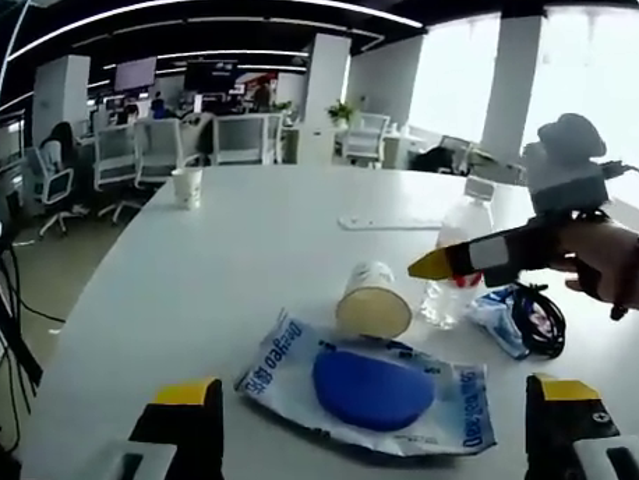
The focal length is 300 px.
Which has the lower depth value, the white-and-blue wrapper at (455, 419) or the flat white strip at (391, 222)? It looks like the white-and-blue wrapper is nearer.
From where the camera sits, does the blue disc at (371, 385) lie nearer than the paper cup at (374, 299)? yes
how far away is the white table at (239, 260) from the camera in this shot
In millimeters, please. Around 432 mm.
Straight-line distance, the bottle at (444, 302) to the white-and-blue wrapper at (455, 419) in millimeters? ~133 mm
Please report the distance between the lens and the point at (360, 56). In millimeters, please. Looks like 5589 mm.
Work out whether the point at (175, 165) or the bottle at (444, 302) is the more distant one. the point at (175, 165)
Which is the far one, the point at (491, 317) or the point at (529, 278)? The point at (529, 278) is further.
